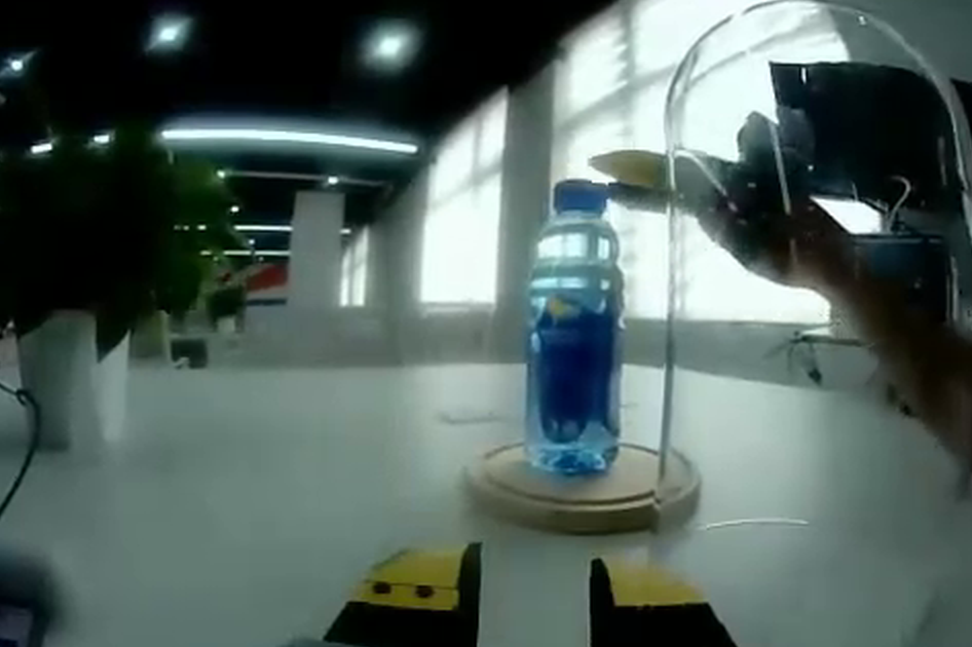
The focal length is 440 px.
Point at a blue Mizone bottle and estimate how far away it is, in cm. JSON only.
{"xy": [576, 282], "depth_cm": 28.7}
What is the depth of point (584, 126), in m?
2.300
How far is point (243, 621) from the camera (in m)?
0.125
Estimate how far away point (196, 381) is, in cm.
73.4
